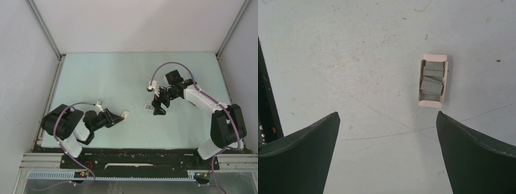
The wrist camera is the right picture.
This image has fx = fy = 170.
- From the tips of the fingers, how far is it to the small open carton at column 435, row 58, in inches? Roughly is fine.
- 4 in.
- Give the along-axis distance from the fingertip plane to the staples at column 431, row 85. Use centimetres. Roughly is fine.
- 7 cm.
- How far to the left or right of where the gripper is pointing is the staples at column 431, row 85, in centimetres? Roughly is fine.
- Right 6 cm.
